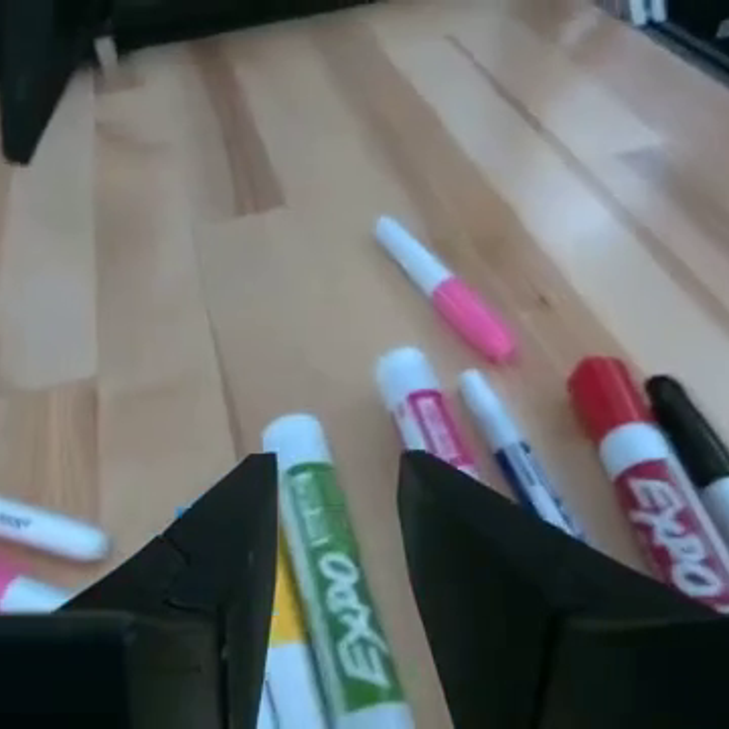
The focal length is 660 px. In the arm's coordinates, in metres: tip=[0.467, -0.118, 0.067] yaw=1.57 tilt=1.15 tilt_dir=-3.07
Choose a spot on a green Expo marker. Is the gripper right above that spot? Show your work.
Green Expo marker: pixel (329, 578)
Spot straight below the gripper: (369, 631)
Offset right in the image: about -0.008 m
Offset up in the image: about 0.013 m
Image right, in the arm's axes = (cos(yaw), sin(yaw)) = (cos(1.57), sin(1.57)) = (0.001, 1.000)
Image up, in the arm's axes = (-sin(yaw), cos(yaw)) = (-1.000, 0.001)
Move = offset right * image right + offset up * image up = -0.008 * (0.001, 1.000) + 0.013 * (-1.000, 0.001) = (-0.013, -0.008) m
Target = tip + move = (0.467, -0.118) + (-0.013, -0.008) = (0.454, -0.126) m
Distance to move = sqrt((-0.013)^2 + (-0.008)^2) = 0.015 m
Lined up (within 0.02 m)? 0.015 < 0.02, so yes
